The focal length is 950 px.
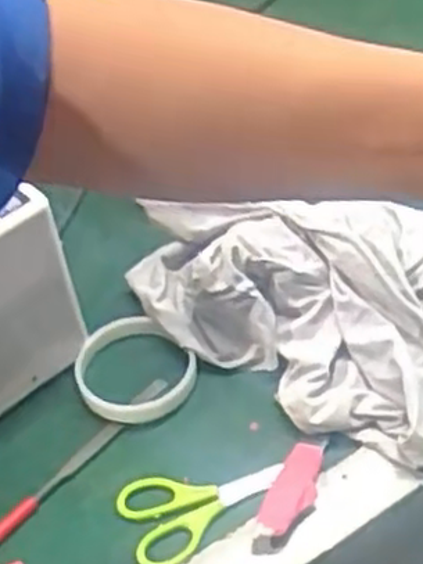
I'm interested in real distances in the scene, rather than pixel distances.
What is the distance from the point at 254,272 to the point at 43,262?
143 millimetres

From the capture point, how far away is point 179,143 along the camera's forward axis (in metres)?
0.342

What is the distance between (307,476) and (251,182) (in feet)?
0.972

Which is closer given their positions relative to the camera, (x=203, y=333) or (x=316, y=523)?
(x=316, y=523)

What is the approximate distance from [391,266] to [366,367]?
0.073 m

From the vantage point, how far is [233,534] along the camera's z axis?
0.568 metres

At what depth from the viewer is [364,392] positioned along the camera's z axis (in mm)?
614

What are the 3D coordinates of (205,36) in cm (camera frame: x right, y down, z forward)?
(-0.2, -8.5, 34.2)

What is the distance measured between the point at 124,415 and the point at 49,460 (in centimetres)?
5.8

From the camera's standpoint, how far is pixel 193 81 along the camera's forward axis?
1.100 feet

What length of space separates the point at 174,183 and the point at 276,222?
0.316m

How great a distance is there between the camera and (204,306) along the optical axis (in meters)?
0.656

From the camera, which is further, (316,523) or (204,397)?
(204,397)

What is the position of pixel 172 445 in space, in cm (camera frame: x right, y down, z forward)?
(-2.6, 11.0, 62.3)

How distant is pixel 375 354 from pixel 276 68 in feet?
1.058

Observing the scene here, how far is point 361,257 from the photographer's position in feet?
2.090

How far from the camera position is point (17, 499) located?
1.990 feet

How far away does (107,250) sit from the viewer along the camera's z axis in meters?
0.730

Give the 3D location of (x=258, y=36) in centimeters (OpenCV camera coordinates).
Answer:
(1.6, -8.4, 33.8)

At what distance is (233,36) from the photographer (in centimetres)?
34.2
